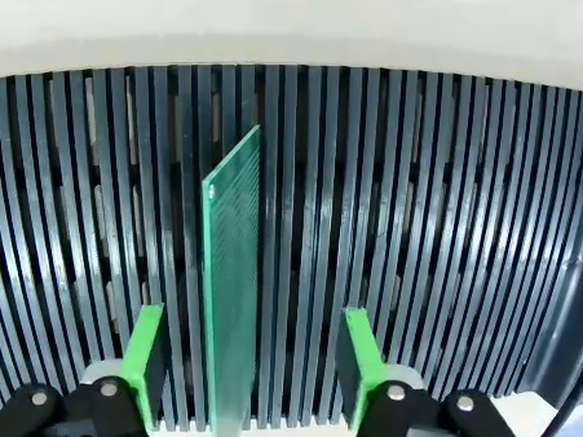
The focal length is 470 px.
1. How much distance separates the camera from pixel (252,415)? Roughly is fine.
The photo places pixel (252,415) at a depth of 23 centimeters.
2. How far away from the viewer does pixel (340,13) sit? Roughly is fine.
Looking through the camera, pixel (340,13) is about 18 centimeters away.
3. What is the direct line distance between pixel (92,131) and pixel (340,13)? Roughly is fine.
In the real scene, pixel (92,131) and pixel (340,13) are separated by 11 centimeters, point to point.
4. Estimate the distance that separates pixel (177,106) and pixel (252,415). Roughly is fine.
The Euclidean distance from pixel (177,106) to pixel (252,415) measures 16 centimeters.
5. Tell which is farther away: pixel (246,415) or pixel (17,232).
Of pixel (246,415) and pixel (17,232), the one sitting further away is pixel (246,415).
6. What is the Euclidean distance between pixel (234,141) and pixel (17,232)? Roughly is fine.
A string stretched from pixel (234,141) to pixel (17,232) would measure 10 centimeters.
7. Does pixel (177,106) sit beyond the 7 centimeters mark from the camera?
Yes
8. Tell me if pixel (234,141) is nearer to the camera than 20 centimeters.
Yes
